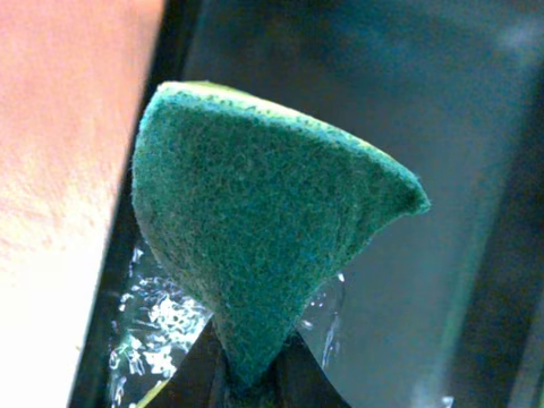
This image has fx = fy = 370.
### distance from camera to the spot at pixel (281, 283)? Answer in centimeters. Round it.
7 centimeters.

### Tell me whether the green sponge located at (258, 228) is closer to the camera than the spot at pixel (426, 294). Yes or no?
Yes.

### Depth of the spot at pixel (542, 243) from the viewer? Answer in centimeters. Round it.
18 centimeters.

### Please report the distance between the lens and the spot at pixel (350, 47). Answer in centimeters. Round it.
18 centimeters.

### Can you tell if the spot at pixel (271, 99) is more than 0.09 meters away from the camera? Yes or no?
Yes.

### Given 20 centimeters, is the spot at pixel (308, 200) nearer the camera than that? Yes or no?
Yes.

